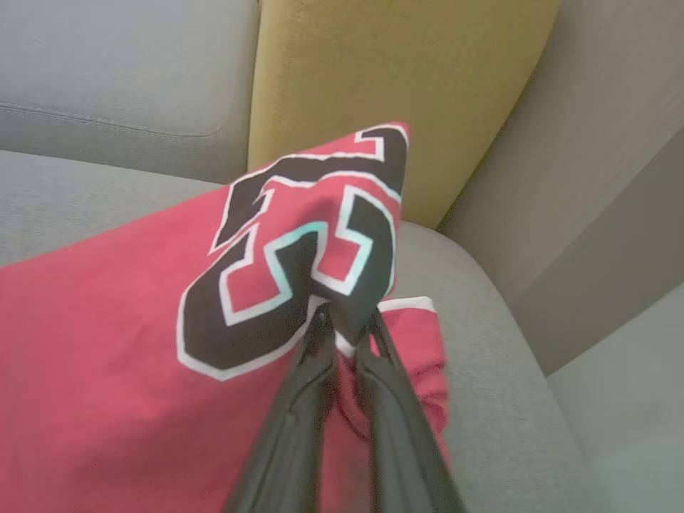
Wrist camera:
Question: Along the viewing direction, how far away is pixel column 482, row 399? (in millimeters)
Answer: 267

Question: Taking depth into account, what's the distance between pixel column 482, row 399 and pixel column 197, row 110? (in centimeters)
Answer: 51.2

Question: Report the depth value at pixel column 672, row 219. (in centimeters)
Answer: 32.1

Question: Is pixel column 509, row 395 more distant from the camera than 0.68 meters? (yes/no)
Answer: No

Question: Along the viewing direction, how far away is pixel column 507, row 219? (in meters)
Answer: 0.453

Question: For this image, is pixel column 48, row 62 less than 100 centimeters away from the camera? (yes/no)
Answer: Yes

